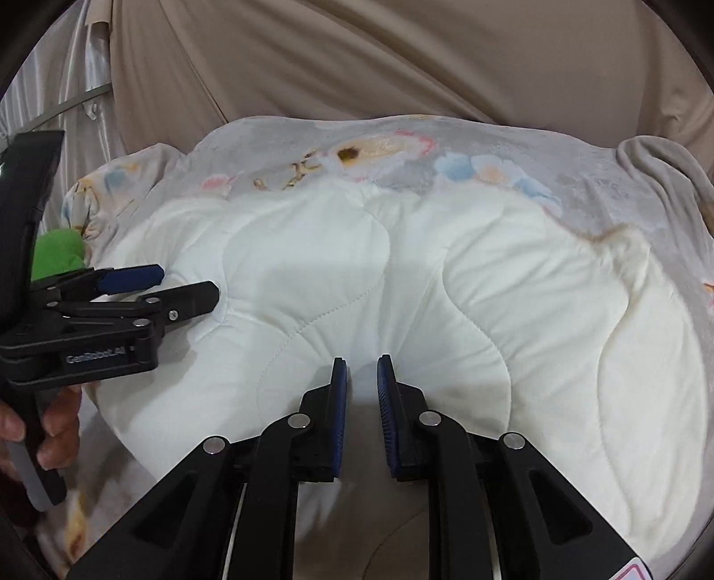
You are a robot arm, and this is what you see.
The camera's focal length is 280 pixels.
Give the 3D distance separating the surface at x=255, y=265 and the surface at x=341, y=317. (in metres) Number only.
0.062

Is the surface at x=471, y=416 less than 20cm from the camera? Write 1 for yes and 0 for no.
1

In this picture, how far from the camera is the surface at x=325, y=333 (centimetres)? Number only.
13.0

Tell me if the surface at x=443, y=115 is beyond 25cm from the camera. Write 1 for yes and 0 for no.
1

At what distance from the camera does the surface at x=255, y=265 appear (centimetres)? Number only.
15.3

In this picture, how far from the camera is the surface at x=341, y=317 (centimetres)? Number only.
13.3

